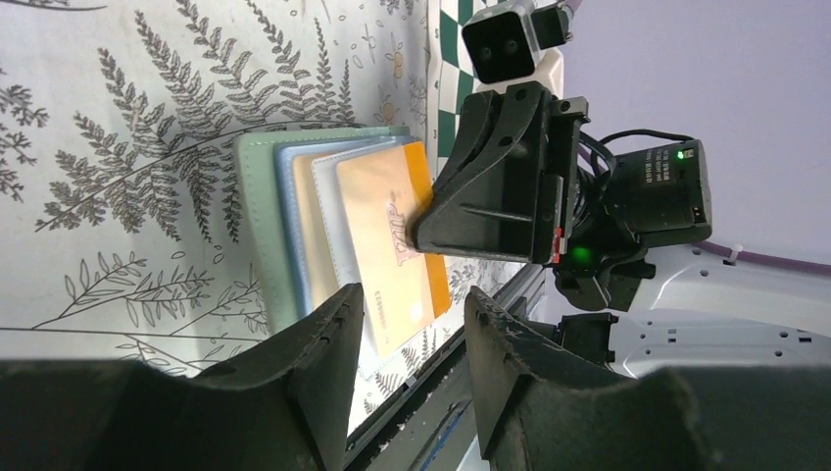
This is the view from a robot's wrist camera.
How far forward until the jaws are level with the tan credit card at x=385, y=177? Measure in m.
Close to 0.054 m.
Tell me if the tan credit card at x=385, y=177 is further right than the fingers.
nope
